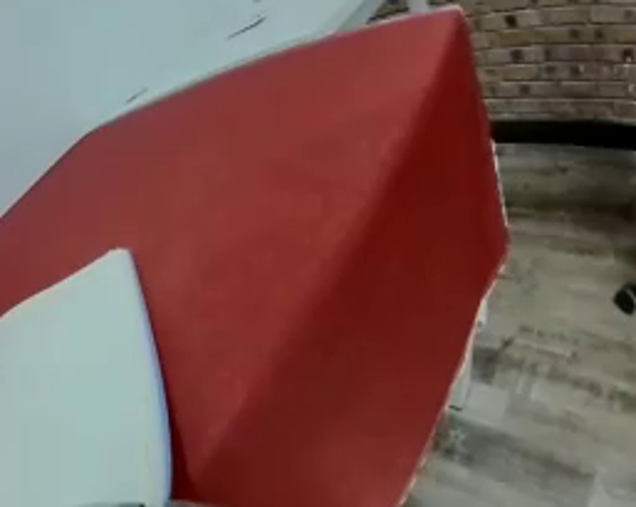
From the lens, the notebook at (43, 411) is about 131 millimetres away.
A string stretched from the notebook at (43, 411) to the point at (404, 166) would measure 235 millimetres.
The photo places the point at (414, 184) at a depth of 241 millimetres.
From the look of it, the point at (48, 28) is 685 millimetres from the camera.
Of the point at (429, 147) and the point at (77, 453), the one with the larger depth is the point at (429, 147).
